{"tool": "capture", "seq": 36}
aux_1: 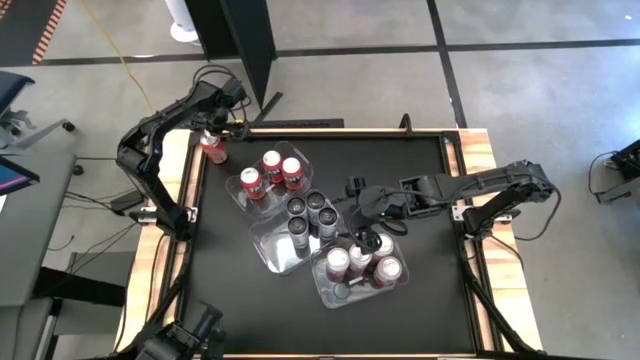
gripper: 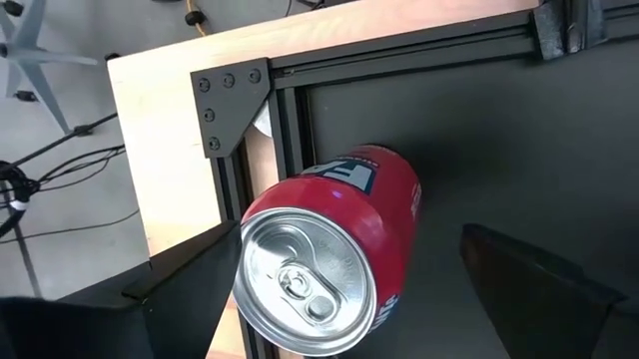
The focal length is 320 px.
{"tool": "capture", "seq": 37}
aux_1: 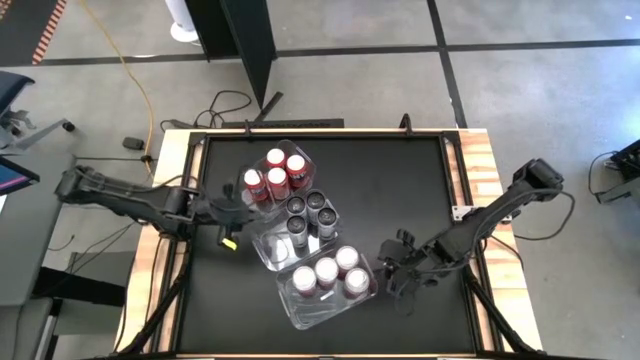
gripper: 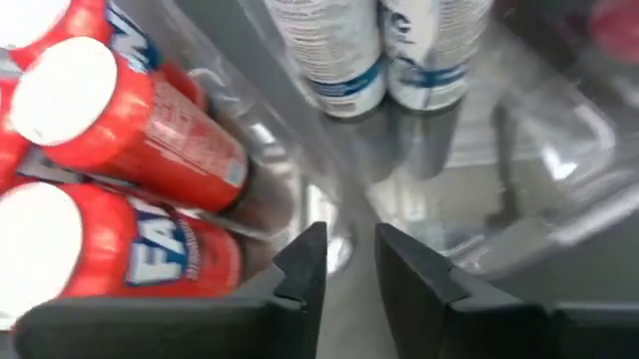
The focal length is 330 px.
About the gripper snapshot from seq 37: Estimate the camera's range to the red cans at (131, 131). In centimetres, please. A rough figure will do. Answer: Its depth is about 14 cm.
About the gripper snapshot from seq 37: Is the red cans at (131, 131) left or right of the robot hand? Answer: Hmm, left.
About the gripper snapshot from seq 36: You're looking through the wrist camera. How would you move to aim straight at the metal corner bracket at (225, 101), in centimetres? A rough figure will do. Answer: Correction is 7 cm to the left and 3 cm up.
